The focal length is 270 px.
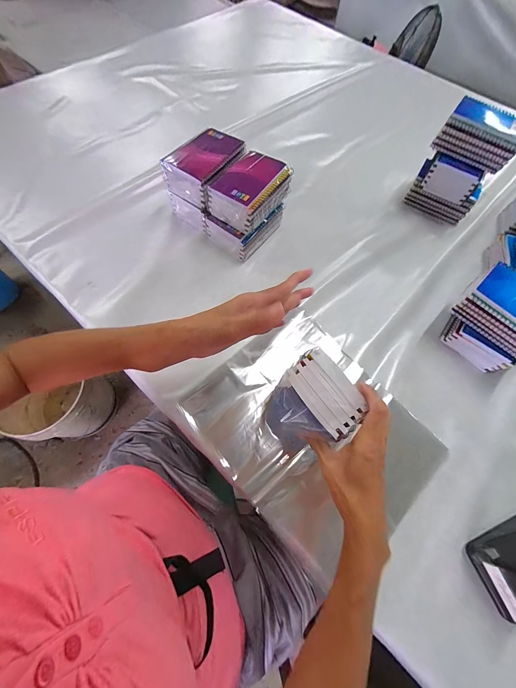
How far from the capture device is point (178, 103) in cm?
70.9

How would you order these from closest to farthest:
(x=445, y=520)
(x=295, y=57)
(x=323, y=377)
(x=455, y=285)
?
(x=323, y=377)
(x=445, y=520)
(x=455, y=285)
(x=295, y=57)

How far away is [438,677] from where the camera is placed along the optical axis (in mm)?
343

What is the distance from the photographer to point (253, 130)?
66.3 cm

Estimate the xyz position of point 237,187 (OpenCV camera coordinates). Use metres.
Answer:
(-0.033, -0.262, 0.437)

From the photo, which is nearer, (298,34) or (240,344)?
(240,344)

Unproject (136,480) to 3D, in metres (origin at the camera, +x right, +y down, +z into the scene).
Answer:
(-0.195, 0.217, 0.457)

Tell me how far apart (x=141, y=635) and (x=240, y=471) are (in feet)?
0.622

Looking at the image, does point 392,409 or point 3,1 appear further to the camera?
point 3,1

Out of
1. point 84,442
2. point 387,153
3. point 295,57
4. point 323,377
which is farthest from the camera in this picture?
point 84,442

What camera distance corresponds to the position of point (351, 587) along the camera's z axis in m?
0.255

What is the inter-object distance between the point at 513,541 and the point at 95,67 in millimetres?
1376

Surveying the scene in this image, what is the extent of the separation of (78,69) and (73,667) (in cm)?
122.3

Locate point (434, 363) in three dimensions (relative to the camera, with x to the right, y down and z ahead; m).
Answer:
(0.304, 0.032, 0.469)

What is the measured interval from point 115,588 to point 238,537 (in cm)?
29.0

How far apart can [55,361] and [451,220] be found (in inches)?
30.55

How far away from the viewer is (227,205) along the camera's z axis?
17.65 inches

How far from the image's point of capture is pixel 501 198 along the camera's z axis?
0.642 metres

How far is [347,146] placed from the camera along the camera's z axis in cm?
70.3

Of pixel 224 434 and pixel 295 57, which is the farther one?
pixel 295 57

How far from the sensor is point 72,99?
28.14 inches

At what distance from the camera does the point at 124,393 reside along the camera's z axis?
48.42 inches

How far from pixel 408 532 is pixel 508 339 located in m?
0.308
